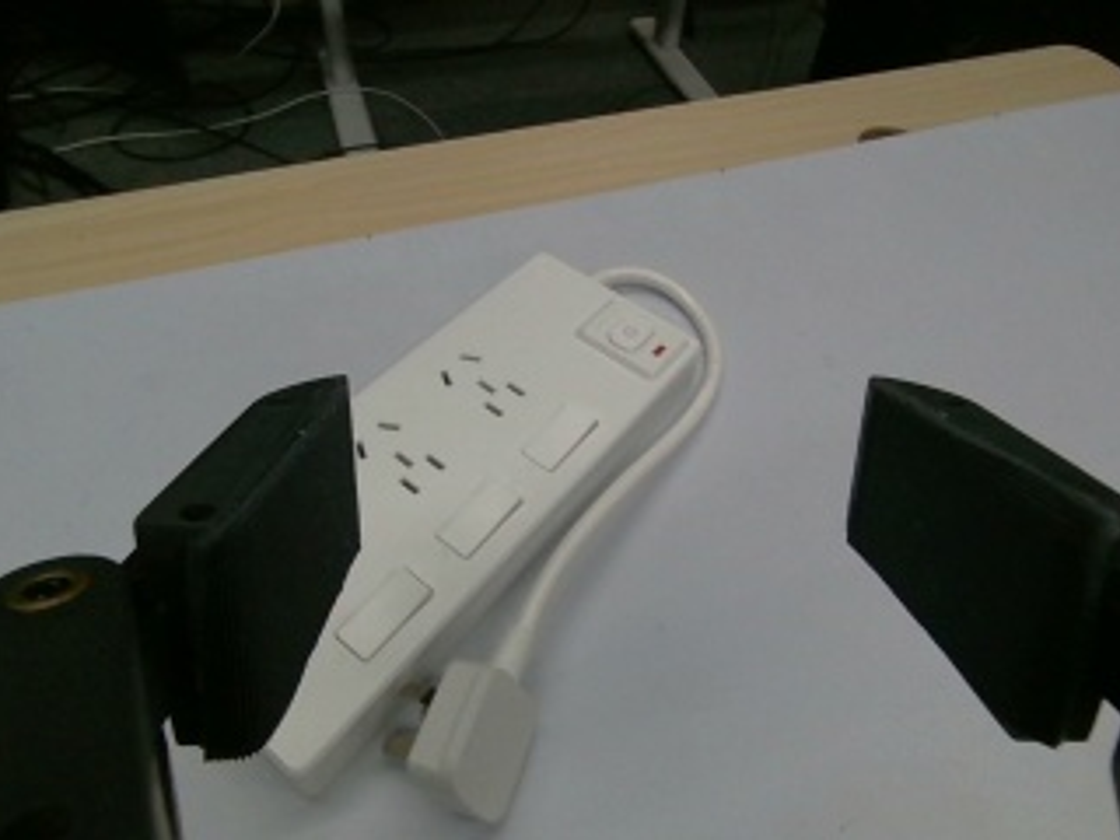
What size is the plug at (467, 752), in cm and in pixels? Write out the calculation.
Real size: about 3.7 cm
Endpoints: (437, 790), (520, 686)
Size in the image = sqrt((520 - 437)^2 + (790 - 686)^2) = 133 px
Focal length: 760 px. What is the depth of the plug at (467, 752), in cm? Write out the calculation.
Distance from the camera = focal length * real size / size in the image = 760 * 3.7 / 133 = 21.1 cm
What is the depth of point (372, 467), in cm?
26.5
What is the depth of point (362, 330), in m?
0.336
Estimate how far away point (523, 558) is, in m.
0.259
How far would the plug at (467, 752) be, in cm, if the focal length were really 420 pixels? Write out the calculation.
Distance from the camera = focal length * real size / size in the image = 420 * 3.7 / 133 = 11.7 cm
